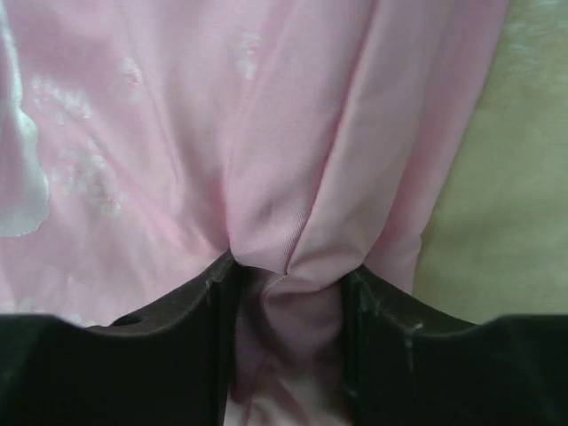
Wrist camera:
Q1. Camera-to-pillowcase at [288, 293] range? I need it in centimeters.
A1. It's roughly 12 cm from the lens.

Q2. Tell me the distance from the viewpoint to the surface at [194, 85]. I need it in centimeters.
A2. 16 cm or so.

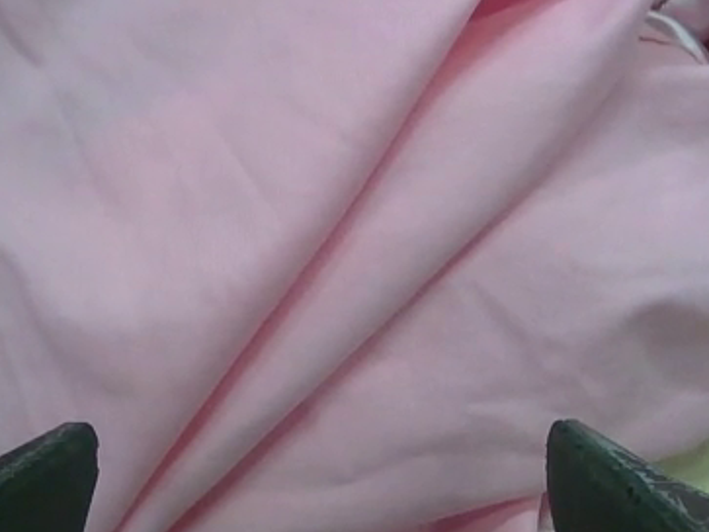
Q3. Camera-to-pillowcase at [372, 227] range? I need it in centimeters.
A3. It's roughly 17 cm from the lens.

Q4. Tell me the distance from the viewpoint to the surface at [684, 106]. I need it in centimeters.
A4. 19 cm or so.

